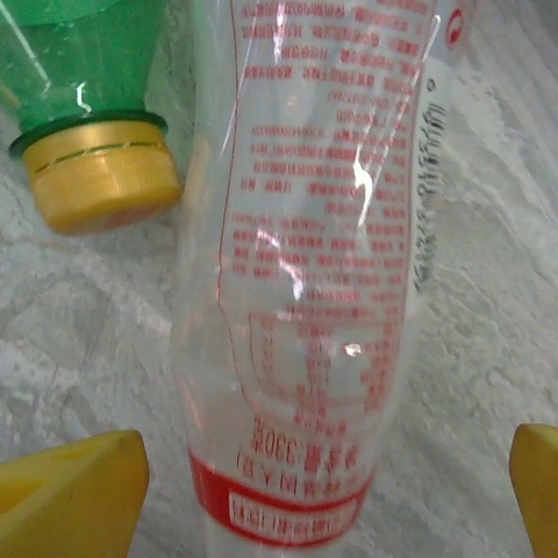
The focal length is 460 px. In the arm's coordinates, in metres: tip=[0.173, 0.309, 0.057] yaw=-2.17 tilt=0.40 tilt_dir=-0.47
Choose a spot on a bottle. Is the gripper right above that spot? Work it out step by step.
Bottle: pixel (306, 237)
Going straight down, the gripper lands at: (329, 451)
Error right in the picture ≈ -0.003 m
Error up in the picture ≈ 0.043 m
Picture right, in the arm's axes = (cos(yaw), sin(yaw)) = (cos(-2.17), sin(-2.17)) = (-0.564, -0.826)
Picture up, in the arm's axes = (-sin(yaw), cos(yaw)) = (0.826, -0.564)
Move = error right · picture right + error up · picture up = -0.003 · (-0.564, -0.826) + 0.043 · (0.826, -0.564) = (0.037, -0.022) m
Goal = tip + move = (0.173, 0.309) + (0.037, -0.022) = (0.210, 0.287) m
Length of the move = √(0.037² + (-0.022)²) = 0.043 m
Lined up (within 0.02 m)? 0.043 ≥ 0.02, so no
